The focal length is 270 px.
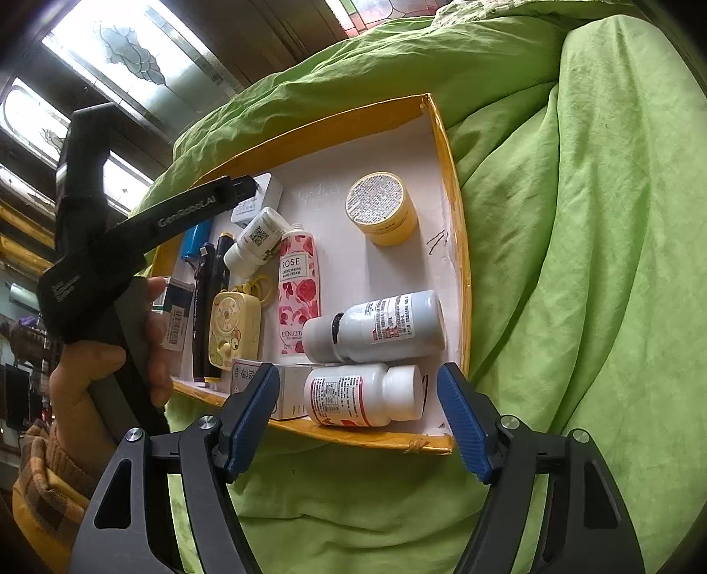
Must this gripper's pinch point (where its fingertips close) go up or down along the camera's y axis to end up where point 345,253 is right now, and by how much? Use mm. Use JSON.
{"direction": "up", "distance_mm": 69}

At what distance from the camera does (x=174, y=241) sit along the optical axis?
10.80 inches

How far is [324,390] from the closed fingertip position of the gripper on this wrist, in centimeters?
2.2

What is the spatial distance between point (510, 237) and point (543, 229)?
0.86 inches

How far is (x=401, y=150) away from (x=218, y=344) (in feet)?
0.69

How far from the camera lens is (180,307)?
24.6 centimetres

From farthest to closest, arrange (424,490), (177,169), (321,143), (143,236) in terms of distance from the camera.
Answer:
1. (177,169)
2. (321,143)
3. (424,490)
4. (143,236)

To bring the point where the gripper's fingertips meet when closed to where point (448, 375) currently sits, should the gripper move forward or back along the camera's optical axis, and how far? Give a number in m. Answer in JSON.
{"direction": "back", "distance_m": 0.030}

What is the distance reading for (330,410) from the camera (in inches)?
5.21

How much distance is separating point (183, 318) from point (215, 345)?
0.288 feet

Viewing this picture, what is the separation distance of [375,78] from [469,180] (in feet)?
0.41

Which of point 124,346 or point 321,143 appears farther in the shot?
point 321,143

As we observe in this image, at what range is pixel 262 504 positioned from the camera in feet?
0.55

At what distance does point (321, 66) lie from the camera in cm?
25.9

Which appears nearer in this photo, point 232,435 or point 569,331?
point 232,435

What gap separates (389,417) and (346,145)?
0.698ft

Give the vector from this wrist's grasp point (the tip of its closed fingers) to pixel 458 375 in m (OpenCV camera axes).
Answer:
(0.039, -0.007, -0.031)

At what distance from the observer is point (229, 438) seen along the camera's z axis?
6.6 cm

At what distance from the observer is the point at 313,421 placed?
0.477 feet

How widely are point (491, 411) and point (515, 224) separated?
113 millimetres

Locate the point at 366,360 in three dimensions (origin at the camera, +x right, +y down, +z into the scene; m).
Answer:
(0.005, 0.032, 0.142)

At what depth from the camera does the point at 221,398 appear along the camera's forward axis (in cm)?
17.4

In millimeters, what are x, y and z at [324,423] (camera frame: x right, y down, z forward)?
(-18, 69, 138)

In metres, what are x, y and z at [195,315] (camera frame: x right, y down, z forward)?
(-0.152, 0.016, 0.226)

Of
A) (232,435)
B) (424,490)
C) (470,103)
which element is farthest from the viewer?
(470,103)

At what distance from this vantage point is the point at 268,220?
0.627 ft

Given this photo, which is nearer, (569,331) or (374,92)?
(569,331)
